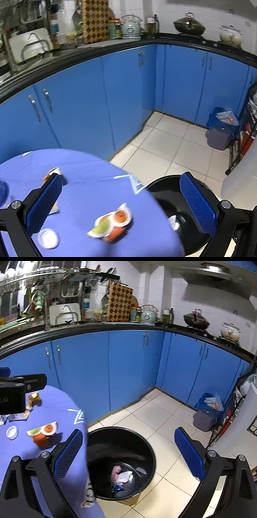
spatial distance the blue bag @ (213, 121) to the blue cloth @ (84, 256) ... 48.1 inches
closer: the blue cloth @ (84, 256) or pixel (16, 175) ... the blue cloth @ (84, 256)
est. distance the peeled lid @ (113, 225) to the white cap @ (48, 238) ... 5.3 inches
